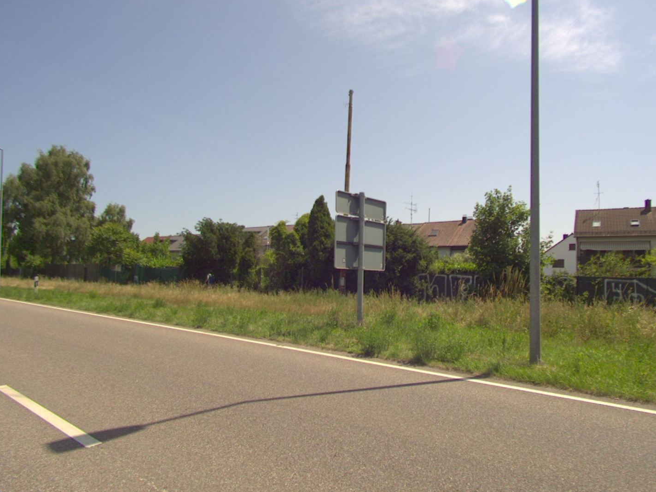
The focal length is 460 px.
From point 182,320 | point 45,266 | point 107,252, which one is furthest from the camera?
point 45,266

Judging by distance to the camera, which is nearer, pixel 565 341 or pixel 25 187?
pixel 565 341

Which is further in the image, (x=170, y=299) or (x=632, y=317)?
(x=170, y=299)

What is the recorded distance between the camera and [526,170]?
257 inches

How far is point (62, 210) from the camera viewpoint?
50.0 meters

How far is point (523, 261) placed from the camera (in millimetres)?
18714

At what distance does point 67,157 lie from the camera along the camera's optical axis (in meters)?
50.5

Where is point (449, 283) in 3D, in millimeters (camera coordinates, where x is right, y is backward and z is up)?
(5583, -20812, -1665)

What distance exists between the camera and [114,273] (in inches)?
1628

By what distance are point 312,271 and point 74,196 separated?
39809 mm

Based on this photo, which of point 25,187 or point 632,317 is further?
point 25,187

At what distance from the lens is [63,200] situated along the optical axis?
50385 mm

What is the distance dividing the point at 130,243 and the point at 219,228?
851 inches

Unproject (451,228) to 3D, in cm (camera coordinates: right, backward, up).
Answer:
(1685, -6211, 224)

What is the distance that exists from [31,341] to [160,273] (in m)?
27.2

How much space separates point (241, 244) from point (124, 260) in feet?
74.5

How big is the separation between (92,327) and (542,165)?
36.6ft

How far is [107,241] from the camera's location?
42386 millimetres

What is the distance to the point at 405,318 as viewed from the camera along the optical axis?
11826 mm

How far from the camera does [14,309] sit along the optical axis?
17058 millimetres

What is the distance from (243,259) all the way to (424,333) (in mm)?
19743

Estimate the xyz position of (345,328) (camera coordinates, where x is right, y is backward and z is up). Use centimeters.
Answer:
(43, -1073, -189)

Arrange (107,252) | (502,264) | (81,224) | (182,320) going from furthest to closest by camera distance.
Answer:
1. (81,224)
2. (107,252)
3. (502,264)
4. (182,320)
